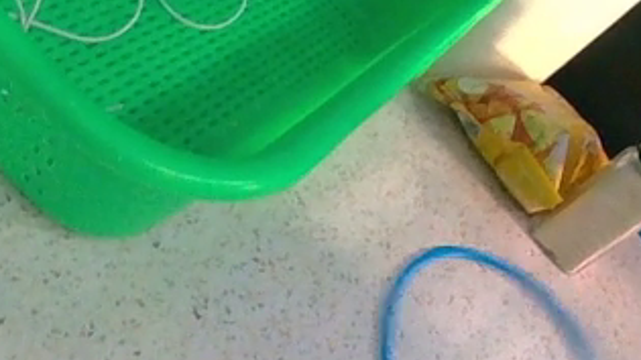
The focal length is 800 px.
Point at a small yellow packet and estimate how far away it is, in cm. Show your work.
Position in the image: (538, 145)
Edge pixels: (484, 79), (575, 189)
Apparent size = √((575 - 484)² + (189 - 79)²) = 143 px
Actual size ≈ 9.8 cm
Depth = focal length × actual size / apparent size = 800 × 9.8 / 143 = 54.8 cm
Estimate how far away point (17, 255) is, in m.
0.309
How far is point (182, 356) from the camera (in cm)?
32.9
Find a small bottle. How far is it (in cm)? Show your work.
Position in the image: (633, 190)
Edge pixels: (595, 176), (639, 229)
Apparent size = √((639 - 595)² + (229 - 176)²) = 69 px
Actual size ≈ 4.3 cm
Depth = focal length × actual size / apparent size = 800 × 4.3 / 69 = 49.9 cm
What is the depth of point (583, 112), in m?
0.694
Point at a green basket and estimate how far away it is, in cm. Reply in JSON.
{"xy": [137, 149], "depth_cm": 24.6}
